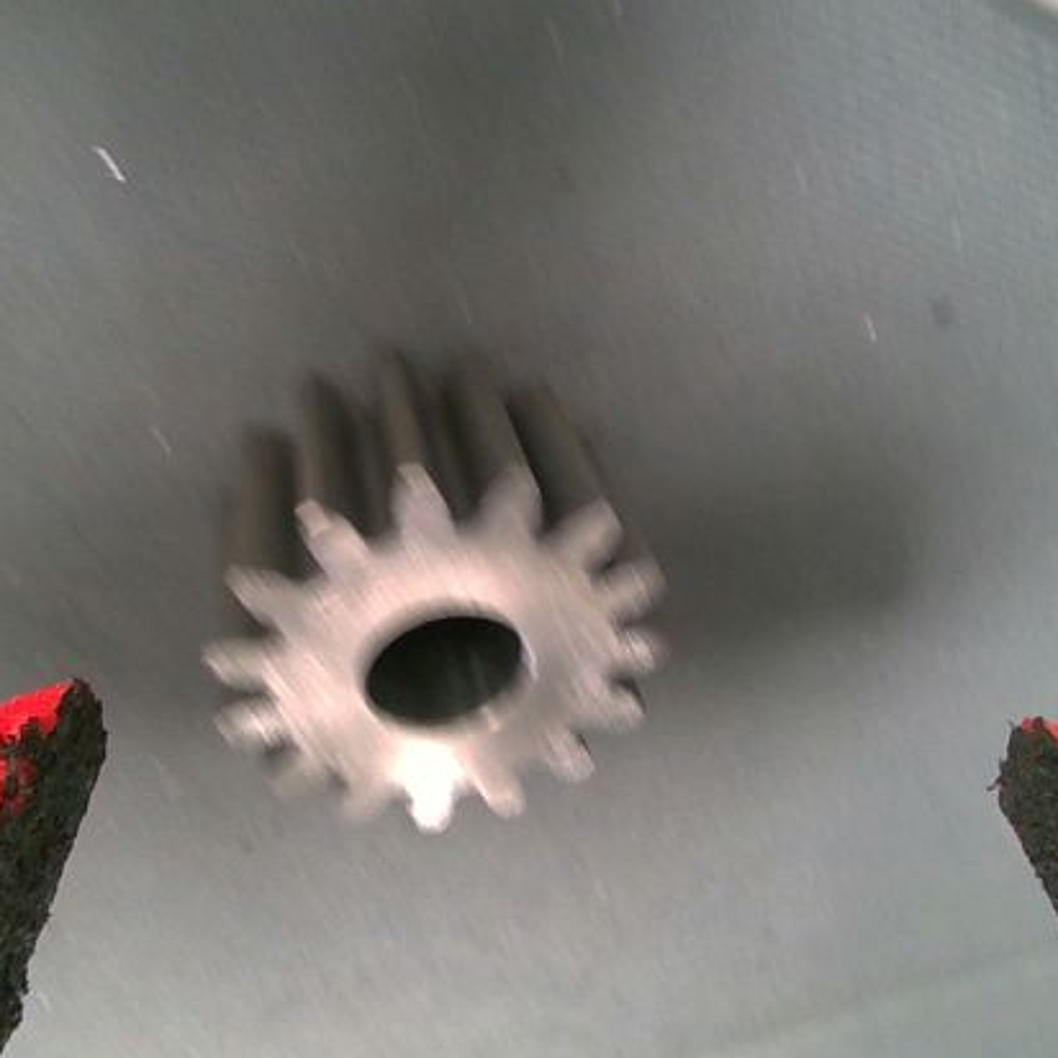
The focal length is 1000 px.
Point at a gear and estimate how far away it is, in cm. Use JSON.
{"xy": [517, 615], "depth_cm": 8.6}
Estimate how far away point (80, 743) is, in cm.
9.0
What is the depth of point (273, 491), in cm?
9.8
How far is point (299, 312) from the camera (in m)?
0.10
